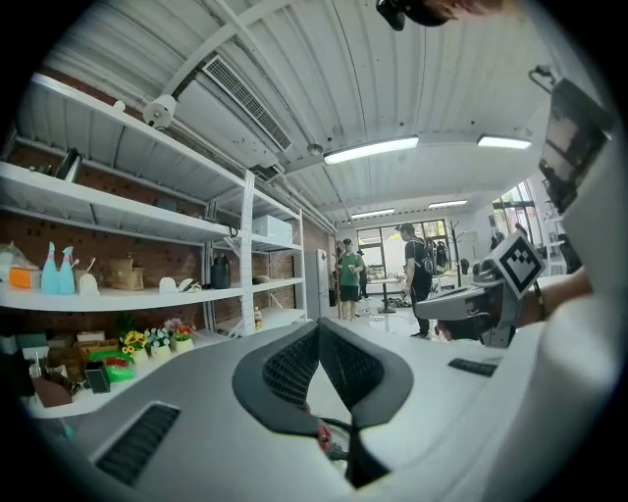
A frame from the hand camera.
Depth-wise, point (375,311) or point (331,123): which comes first? point (331,123)
how about point (297,165), is it farther than 3 feet from the camera yes
Quick one: point (259,259) nearer the lens than point (266,312)? no
